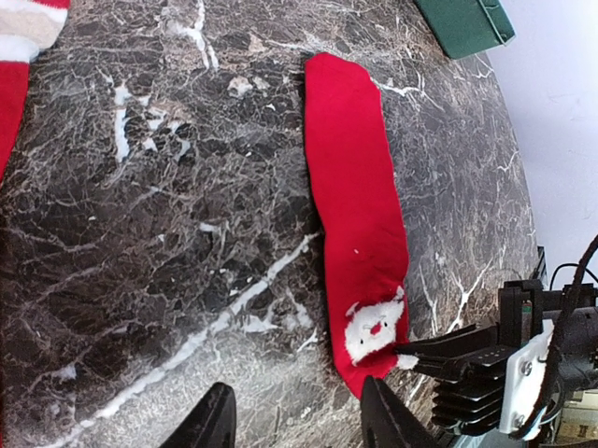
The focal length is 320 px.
To crop the red sock at column 366, row 256 out of the photo while keeping the face motif, which edge should you trim from: top or bottom?
top
If this picture were rotated 90 degrees counterclockwise, which of the red sock at column 366, row 256 or the face motif would be further left?
the red sock
